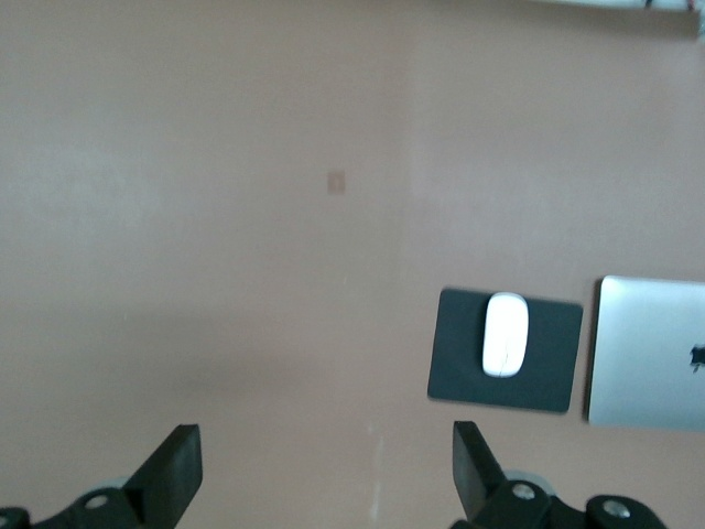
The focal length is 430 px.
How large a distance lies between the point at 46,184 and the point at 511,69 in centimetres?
66.0

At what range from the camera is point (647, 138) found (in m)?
0.596

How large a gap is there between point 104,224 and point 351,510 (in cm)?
53.5

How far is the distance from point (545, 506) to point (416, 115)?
55.8 cm

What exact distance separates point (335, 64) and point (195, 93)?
0.195 meters

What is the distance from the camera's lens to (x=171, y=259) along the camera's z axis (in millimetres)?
590

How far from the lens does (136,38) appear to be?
0.573m

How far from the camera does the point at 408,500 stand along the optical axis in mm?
613

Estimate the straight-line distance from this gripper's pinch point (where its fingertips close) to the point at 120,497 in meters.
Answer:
0.076

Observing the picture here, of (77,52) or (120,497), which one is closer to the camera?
(120,497)

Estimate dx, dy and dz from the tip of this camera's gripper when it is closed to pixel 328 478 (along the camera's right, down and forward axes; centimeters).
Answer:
(-2.9, 23.8, 44.4)

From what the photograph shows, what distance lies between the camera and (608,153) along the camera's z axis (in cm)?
59.6

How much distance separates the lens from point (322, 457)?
1.992ft

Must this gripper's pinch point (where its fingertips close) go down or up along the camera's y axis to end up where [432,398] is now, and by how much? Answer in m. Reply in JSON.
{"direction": "down", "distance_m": 0.122}

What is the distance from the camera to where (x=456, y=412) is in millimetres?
609

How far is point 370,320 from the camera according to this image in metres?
0.600

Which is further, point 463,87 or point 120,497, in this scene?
point 463,87

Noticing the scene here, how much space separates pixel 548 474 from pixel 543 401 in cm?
10.8

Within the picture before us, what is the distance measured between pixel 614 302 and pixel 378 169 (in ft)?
1.255

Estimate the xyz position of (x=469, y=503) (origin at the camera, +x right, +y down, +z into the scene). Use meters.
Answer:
(0.034, 0.070, 0.126)

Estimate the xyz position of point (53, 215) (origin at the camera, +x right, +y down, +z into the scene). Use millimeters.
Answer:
(-417, -74, 583)

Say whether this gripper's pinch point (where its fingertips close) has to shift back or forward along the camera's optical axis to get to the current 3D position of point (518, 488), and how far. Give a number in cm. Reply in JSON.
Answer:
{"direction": "back", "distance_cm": 6.0}

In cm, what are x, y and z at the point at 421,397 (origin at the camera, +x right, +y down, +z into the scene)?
(9.3, 18.2, 60.7)

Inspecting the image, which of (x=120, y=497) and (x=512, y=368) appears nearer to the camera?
(x=120, y=497)

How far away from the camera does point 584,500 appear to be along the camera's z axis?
61.7 centimetres
